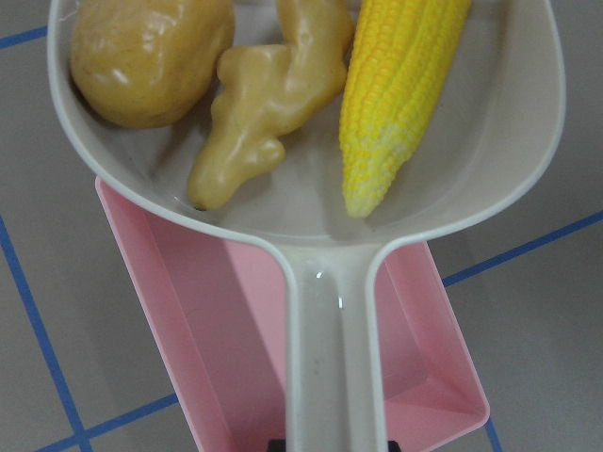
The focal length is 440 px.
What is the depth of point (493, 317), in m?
0.51
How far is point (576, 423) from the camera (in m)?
0.52
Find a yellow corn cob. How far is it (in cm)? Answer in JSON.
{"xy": [407, 38], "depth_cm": 18.3}
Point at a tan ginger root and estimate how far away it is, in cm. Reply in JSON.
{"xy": [279, 84], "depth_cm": 17.5}
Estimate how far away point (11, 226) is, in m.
0.43
